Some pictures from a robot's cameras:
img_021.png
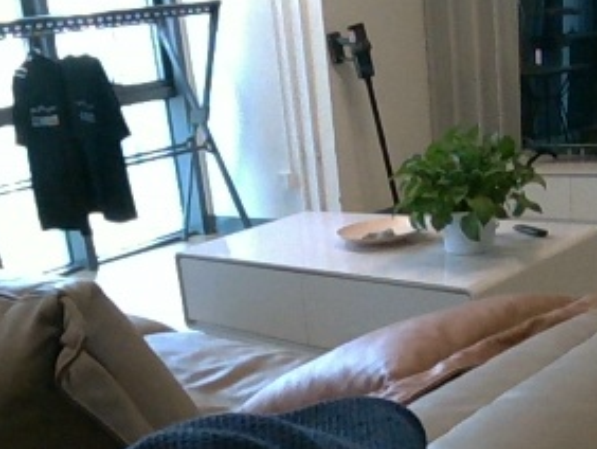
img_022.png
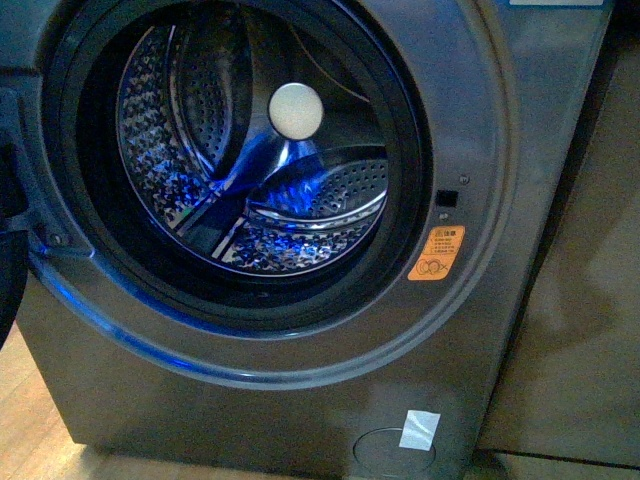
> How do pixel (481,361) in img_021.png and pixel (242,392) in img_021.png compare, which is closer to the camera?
Pixel (481,361) in img_021.png
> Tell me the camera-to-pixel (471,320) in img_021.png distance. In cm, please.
111.5 cm
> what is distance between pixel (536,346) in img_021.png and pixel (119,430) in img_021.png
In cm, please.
51.0 cm
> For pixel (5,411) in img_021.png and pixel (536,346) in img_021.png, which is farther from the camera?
Pixel (536,346) in img_021.png
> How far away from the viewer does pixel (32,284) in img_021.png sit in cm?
66.4 cm
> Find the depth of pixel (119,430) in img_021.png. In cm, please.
63.8 cm
